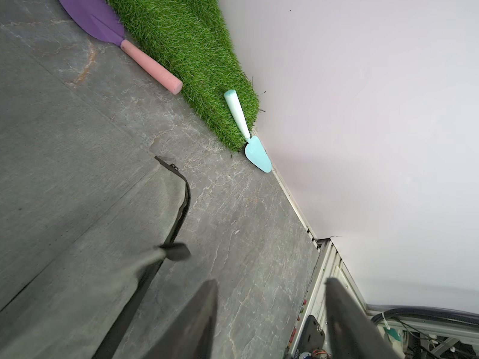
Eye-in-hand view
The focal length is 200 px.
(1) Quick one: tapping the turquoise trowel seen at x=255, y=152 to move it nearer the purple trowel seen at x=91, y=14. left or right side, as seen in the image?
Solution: right
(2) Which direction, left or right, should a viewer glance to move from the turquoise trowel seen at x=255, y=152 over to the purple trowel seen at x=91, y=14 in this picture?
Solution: left
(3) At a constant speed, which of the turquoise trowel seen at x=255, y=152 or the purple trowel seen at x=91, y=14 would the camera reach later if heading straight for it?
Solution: the turquoise trowel
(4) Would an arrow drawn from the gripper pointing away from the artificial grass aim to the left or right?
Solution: right
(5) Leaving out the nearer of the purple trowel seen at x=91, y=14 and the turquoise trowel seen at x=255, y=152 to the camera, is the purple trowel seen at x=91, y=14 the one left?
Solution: no
